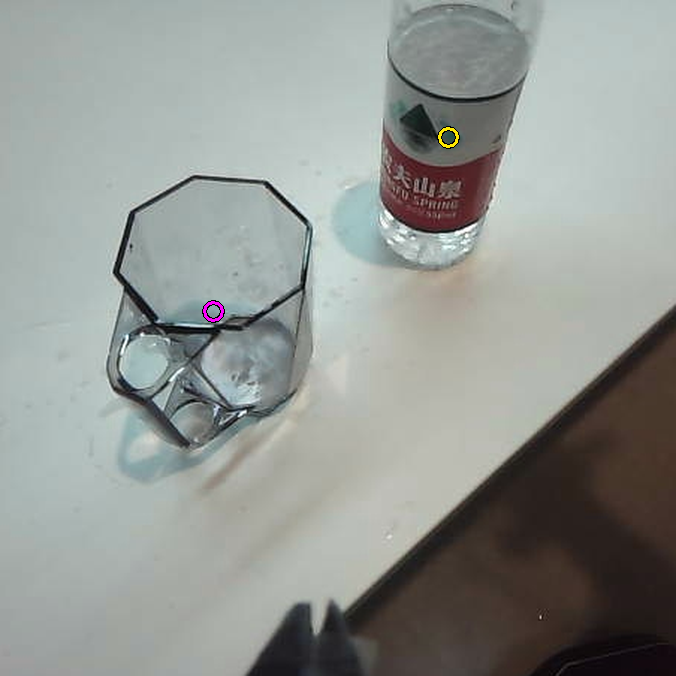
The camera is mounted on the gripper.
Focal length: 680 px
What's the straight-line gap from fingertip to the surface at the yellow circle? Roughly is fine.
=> roughly 270mm
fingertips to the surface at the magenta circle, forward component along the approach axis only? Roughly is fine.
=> roughly 280mm
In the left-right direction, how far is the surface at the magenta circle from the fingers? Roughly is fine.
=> left by 88mm
